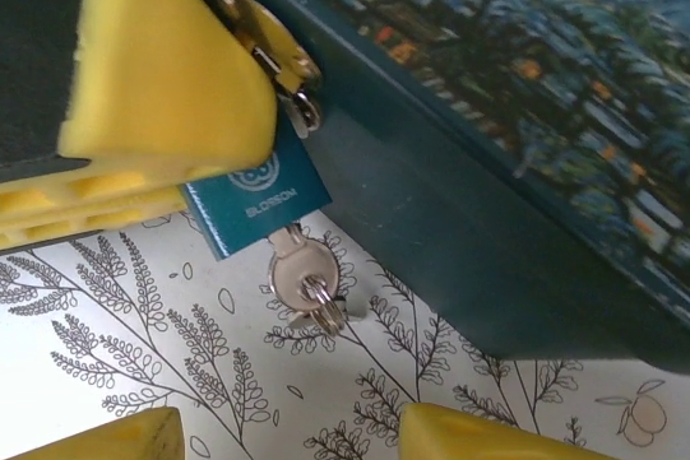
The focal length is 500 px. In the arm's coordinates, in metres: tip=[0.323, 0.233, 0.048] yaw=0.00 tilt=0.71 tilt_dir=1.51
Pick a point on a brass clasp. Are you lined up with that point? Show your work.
Brass clasp: at (263, 41)
Where the gripper would land if lowered vertically: (284, 416)
Gap right in the image ≈ -0.005 m
Gap up in the image ≈ 0.060 m
Image right, in the arm's axes = (cos(yaw), sin(yaw)) = (cos(0.00), sin(0.00)) = (1.000, 0.000)
Image up, in the arm's axes = (-sin(yaw), cos(yaw)) = (0.000, 1.000)
Move = gap right · image right + gap up · image up = -0.005 · (1.000, 0.000) + 0.060 · (0.000, 1.000) = (-0.005, 0.060) m
New position = tip + move = (0.323, 0.233) + (-0.005, 0.060) = (0.318, 0.293) m
Length of the move = √((-0.005)² + 0.060²) = 0.060 m
Lined up (within 0.02 m)? 0.060 ≥ 0.02, so no
